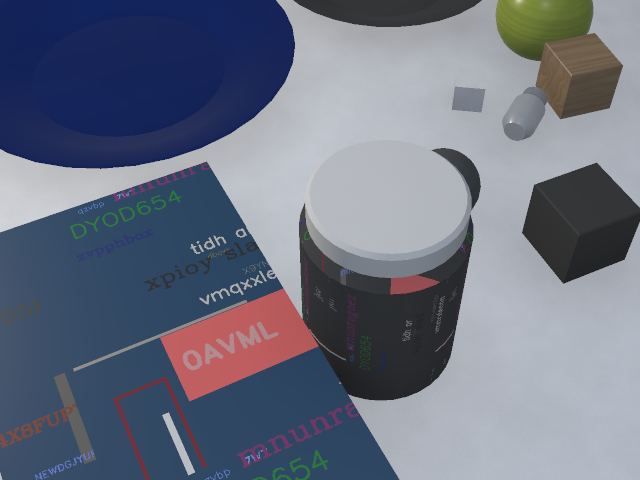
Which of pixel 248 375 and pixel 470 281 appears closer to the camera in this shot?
pixel 248 375

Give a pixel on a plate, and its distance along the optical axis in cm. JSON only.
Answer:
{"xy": [135, 76], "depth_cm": 59.2}

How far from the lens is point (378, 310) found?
36.8 centimetres

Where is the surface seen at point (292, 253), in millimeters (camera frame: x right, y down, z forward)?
(-16, 8, 493)

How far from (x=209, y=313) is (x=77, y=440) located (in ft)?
0.280

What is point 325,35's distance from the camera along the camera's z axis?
0.627 meters

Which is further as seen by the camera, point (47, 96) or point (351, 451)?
point (47, 96)

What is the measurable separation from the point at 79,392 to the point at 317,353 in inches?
4.32

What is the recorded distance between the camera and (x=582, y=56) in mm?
551

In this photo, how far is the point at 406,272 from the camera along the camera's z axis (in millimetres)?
354

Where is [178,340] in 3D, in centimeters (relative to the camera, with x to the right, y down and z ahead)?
(-6.7, 4.8, 41.2)

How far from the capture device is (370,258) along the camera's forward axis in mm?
348

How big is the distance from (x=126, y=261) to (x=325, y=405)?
132 millimetres

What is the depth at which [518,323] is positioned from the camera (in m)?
0.460

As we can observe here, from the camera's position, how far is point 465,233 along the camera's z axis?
367 millimetres

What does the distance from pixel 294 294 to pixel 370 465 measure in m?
0.129

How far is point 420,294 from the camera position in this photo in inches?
14.27
